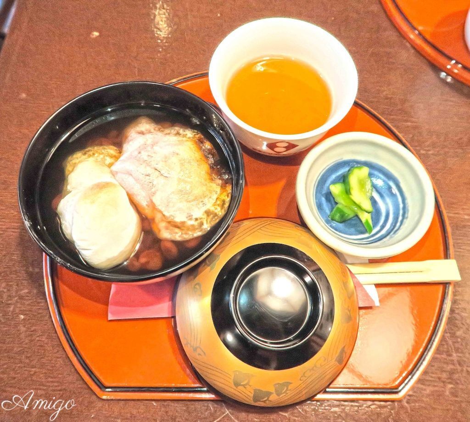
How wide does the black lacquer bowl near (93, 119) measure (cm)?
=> It's about 12.9 centimetres across.
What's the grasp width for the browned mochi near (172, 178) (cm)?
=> Looks like 5.6 centimetres.
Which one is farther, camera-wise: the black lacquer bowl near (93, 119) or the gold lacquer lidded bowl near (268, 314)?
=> It would be the black lacquer bowl.
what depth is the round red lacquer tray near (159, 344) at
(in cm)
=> About 28.1 centimetres.
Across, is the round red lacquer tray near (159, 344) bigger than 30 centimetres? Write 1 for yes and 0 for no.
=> 0
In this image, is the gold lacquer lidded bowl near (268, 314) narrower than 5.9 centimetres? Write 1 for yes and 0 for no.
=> 0
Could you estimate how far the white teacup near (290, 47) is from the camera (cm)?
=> Somewhere near 30.5 centimetres.
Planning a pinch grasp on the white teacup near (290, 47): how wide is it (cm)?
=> The white teacup near (290, 47): about 8.6 centimetres.
